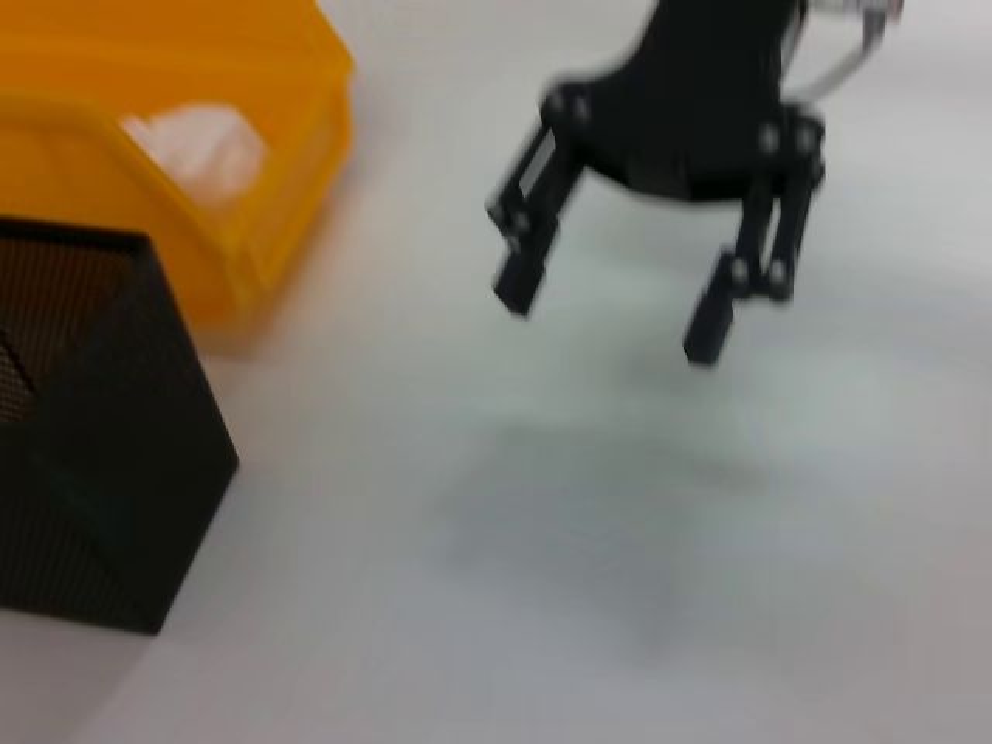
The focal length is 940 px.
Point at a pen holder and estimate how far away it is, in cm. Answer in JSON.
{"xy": [93, 451], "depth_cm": 25.2}
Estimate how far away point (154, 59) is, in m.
0.436
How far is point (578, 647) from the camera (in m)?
0.297
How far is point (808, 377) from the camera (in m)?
0.371
